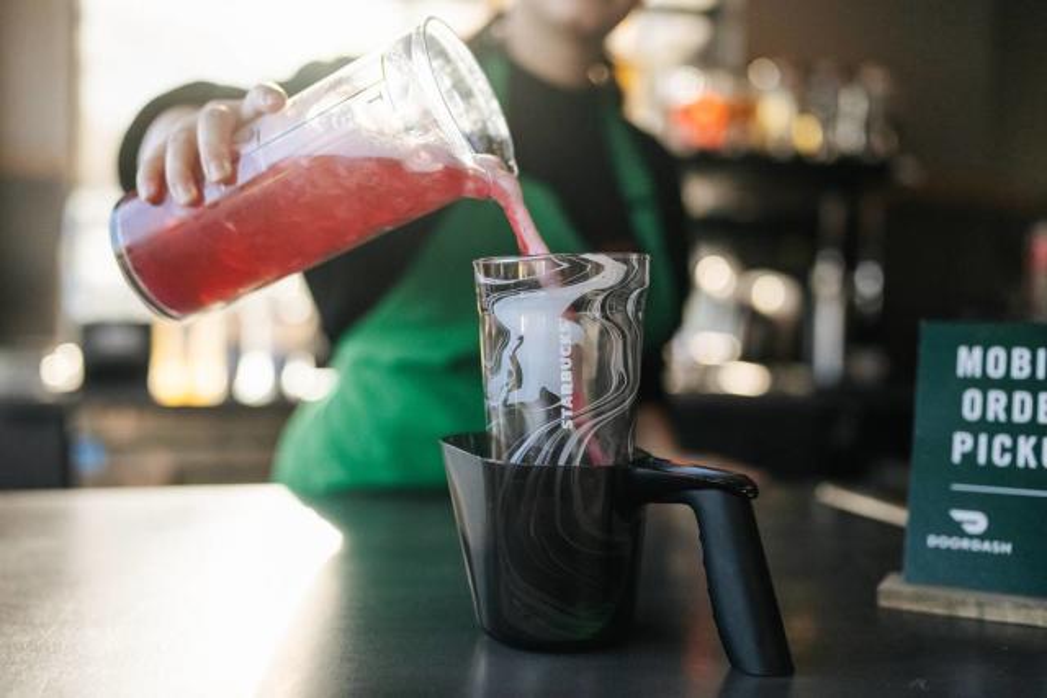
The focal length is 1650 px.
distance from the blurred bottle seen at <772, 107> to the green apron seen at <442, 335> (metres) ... 1.80
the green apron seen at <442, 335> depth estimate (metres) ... 1.43
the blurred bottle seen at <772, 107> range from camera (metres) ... 3.09
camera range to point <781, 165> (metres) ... 2.93
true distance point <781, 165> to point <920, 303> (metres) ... 0.51
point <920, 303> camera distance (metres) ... 3.25
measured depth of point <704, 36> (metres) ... 3.16
